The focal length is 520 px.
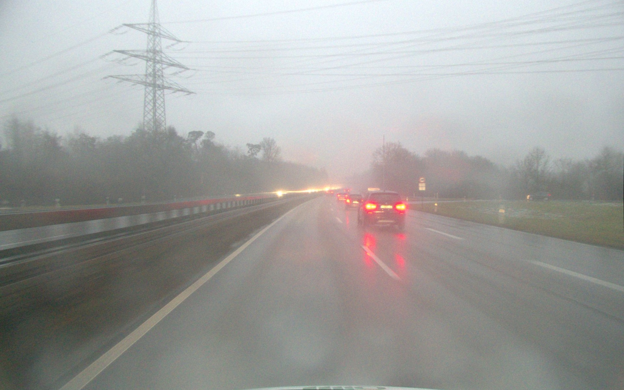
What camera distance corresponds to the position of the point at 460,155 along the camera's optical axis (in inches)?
2029

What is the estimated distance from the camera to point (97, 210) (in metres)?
8.13

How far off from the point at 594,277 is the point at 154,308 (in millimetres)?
8242

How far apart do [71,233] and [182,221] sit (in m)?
6.97

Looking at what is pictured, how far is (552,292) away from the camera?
8.38m

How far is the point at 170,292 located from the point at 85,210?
66.6 inches

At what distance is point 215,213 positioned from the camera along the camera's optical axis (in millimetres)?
20132

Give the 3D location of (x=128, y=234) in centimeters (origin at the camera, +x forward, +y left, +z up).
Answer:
(1068, 383, -83)

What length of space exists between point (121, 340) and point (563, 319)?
523 centimetres

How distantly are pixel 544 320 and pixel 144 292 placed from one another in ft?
18.3

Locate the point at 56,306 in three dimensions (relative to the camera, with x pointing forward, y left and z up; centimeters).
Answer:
(682, 339, -142)

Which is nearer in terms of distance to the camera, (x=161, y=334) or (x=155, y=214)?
(x=161, y=334)

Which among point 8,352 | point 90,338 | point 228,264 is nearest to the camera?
point 8,352

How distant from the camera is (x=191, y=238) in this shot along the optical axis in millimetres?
16137

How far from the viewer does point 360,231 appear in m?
21.6

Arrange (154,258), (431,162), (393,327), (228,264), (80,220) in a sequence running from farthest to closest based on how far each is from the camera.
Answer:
(431,162) > (154,258) > (228,264) > (80,220) > (393,327)

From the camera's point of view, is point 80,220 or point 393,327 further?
point 80,220

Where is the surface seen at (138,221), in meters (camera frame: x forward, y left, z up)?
(10.90, 3.72, -0.58)

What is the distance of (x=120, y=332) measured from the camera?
5.80 meters

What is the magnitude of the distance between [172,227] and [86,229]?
15.9ft

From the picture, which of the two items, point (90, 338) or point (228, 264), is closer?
point (90, 338)

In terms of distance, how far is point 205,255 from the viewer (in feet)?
40.7

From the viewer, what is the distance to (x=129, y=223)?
35.9 feet
